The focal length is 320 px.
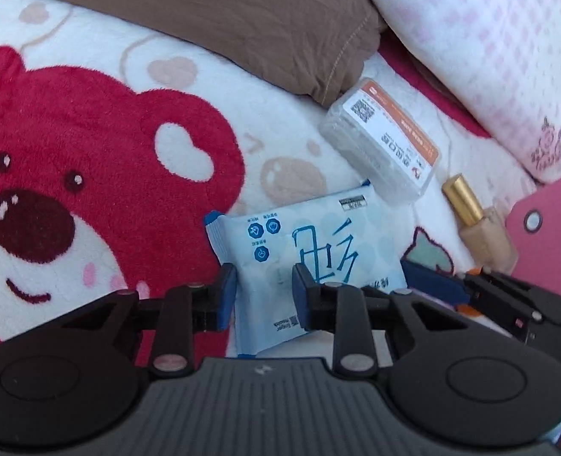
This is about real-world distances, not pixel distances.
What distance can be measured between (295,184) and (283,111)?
58 mm

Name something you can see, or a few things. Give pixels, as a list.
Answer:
- pink box (557, 240)

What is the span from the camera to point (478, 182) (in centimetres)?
29.3

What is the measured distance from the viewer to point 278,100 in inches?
8.68

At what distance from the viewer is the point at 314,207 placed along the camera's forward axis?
18.3 centimetres

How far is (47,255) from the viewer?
132 millimetres

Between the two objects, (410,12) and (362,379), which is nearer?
(362,379)

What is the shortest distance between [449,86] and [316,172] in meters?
0.20

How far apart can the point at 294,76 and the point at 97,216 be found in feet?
0.55

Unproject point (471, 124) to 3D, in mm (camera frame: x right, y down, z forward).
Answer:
(228, -115, 314)

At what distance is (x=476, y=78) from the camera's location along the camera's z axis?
0.815 ft

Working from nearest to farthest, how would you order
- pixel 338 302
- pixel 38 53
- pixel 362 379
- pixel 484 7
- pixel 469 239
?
pixel 362 379, pixel 338 302, pixel 38 53, pixel 484 7, pixel 469 239

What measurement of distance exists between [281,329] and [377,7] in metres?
0.24

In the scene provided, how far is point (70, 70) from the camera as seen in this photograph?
16.0 centimetres

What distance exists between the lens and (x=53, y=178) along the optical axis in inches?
5.62

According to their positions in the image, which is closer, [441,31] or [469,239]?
[441,31]

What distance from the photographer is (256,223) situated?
0.16 m

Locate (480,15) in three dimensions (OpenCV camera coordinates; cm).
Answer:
(17.4, -17.1, 18.3)
